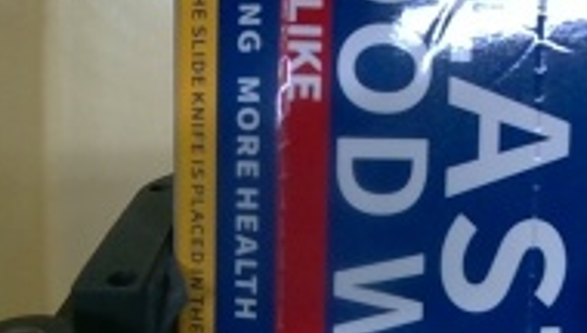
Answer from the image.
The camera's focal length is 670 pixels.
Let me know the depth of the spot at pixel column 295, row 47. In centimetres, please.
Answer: Roughly 7.6 centimeters
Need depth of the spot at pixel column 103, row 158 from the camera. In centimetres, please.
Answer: Roughly 28.3 centimeters
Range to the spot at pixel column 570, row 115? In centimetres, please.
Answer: Roughly 7.9 centimeters
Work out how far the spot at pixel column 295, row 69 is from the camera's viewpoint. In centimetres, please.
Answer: Roughly 7.7 centimeters
